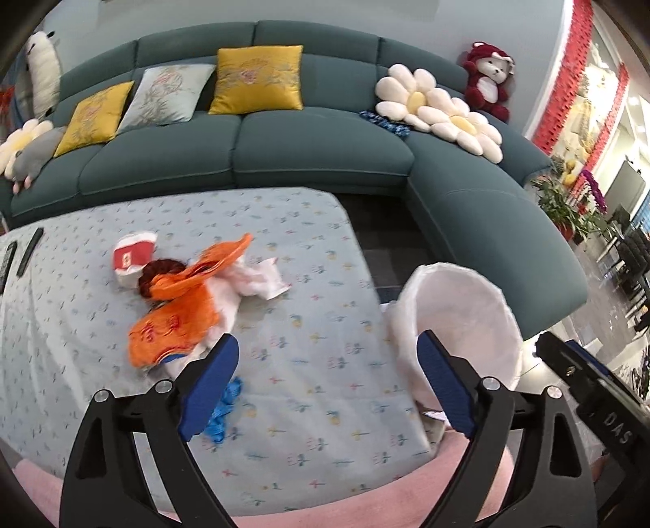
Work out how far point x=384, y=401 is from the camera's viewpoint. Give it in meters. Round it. 0.27 m
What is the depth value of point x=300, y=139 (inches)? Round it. 32 in
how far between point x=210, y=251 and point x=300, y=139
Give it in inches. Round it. 26 in
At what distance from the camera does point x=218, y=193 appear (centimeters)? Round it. 48 cm
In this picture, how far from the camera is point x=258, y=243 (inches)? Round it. 16 in
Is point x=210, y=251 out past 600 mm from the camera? no
